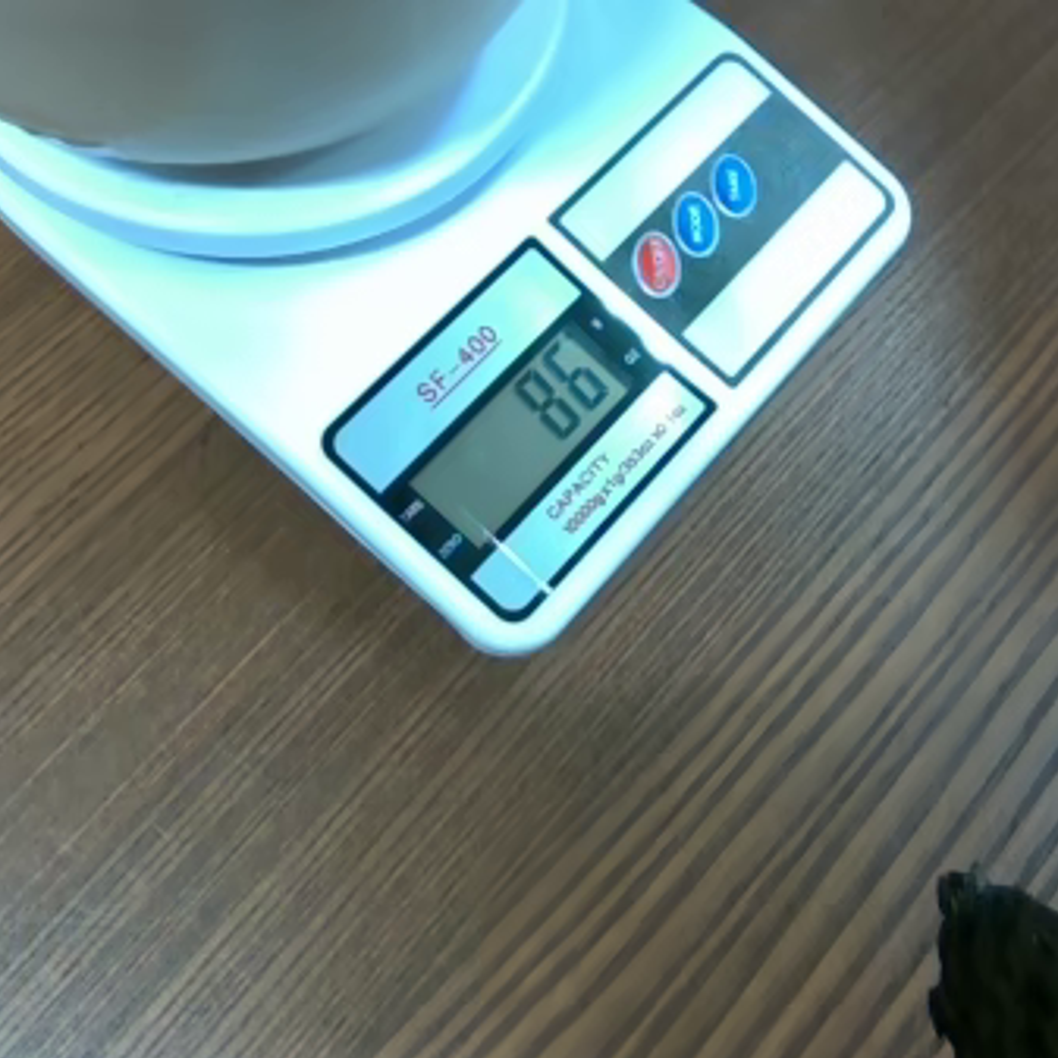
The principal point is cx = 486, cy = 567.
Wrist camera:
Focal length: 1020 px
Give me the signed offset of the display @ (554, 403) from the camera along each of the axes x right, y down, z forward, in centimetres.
1.5, -3.5, 21.5
